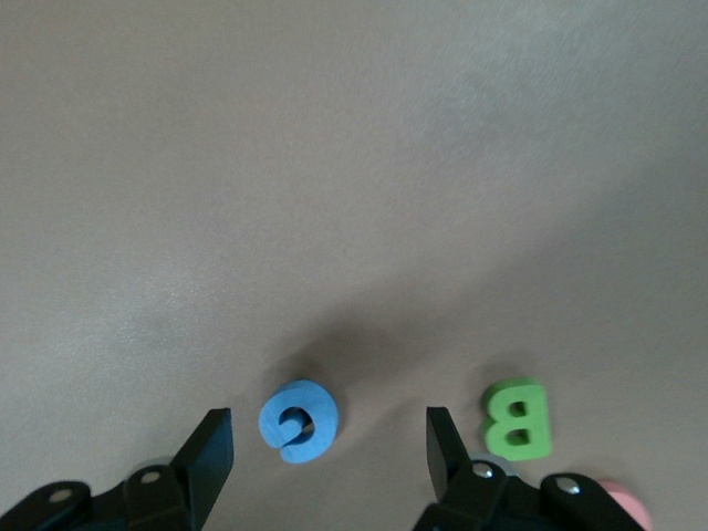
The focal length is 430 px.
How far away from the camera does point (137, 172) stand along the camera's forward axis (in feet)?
0.576

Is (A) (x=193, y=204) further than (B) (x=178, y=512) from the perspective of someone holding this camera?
Yes

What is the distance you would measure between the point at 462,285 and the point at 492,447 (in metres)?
0.067

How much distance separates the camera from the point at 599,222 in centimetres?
16.7

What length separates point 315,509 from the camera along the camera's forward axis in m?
0.188

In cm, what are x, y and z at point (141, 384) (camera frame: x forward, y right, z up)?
(18.6, -9.4, -5.1)

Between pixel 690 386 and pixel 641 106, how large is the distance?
11.4 cm

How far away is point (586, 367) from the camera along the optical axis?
17.4 centimetres

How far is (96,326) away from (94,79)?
0.339 ft

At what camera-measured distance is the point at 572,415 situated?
0.580 ft

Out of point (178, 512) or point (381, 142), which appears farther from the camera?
point (381, 142)

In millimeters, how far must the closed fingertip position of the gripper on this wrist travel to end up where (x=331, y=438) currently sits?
11

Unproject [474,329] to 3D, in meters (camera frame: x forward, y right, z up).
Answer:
(0.175, 0.048, -0.025)

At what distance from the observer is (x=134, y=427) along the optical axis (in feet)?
0.618

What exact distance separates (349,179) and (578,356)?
0.386ft

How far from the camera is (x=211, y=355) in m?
0.182

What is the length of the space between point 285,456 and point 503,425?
0.089 metres

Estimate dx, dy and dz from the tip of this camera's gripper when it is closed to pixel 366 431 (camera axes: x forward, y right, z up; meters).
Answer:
(0.019, 0.015, -0.011)

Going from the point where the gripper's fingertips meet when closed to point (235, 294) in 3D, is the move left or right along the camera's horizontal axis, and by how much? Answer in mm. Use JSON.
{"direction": "left", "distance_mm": 40}

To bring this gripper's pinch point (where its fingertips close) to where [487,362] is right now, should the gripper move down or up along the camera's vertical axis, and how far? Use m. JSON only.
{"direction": "up", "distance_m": 0.021}

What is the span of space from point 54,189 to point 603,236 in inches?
8.88

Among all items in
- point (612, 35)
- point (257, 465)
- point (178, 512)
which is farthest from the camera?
point (257, 465)

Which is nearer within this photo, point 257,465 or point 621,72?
point 621,72

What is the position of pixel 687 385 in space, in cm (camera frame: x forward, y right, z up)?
(17.2, 13.5, -4.8)

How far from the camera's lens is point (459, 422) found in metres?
0.180

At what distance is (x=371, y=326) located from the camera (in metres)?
0.177

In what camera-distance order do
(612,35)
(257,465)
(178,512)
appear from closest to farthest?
(178,512) < (612,35) < (257,465)
